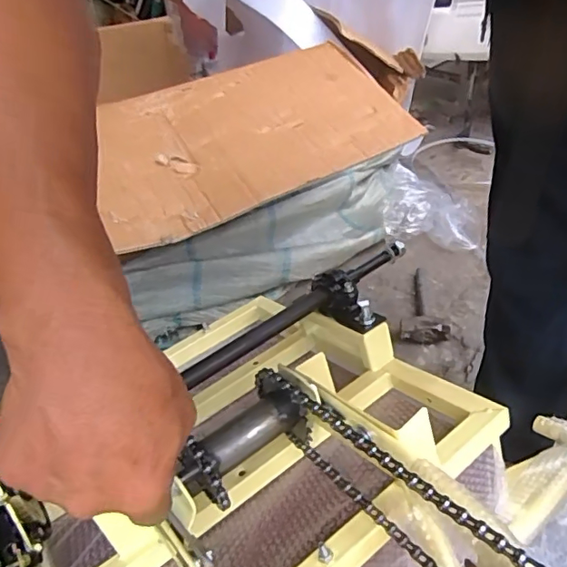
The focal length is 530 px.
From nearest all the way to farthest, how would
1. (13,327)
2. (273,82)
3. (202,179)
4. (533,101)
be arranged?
(13,327), (533,101), (202,179), (273,82)

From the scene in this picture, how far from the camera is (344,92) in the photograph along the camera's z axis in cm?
105.3

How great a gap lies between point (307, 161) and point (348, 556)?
688 mm

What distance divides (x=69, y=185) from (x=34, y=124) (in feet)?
0.095

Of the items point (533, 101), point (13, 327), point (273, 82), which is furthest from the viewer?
point (273, 82)

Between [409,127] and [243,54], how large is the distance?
111.8 cm

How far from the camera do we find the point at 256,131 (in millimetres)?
1014

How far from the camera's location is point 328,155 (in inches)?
37.92

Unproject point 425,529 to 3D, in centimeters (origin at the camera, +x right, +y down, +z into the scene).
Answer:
(11.3, 19.4, 39.7)

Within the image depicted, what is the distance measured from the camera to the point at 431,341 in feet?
3.473

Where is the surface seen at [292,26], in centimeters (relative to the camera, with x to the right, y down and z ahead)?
(2.7, -60.0, 129.4)

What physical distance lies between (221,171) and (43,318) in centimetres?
75.8

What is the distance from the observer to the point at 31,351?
0.228m

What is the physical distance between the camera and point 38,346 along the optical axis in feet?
0.745

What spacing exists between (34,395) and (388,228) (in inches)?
44.38

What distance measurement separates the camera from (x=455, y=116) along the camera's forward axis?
186.3cm

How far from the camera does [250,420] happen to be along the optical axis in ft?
1.438

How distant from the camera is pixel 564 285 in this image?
542mm

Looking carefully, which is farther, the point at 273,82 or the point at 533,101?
the point at 273,82

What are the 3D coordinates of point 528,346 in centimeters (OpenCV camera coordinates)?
(29.2, 7.6, 60.6)

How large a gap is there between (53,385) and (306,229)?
1.085 m

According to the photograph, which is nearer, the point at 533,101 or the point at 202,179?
the point at 533,101

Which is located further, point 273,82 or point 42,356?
point 273,82
